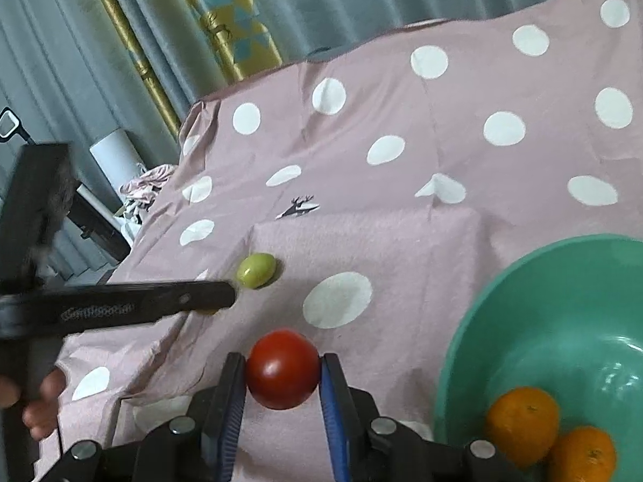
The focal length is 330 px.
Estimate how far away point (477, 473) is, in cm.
5.7
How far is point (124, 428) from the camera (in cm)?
25.4
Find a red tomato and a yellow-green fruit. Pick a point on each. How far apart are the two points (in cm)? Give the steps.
Red tomato: at (284, 369), depth ≈ 10.8 cm
Yellow-green fruit: at (257, 269), depth ≈ 36.5 cm
Offset across the image ≈ 5.1 cm
Depth offset = 36.5 - 10.8 = 25.7 cm
Straight-line distance = √(offset across the image² + depth offset²) = √(5.1² + 25.7²) = 26.2 cm
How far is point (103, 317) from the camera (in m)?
0.135
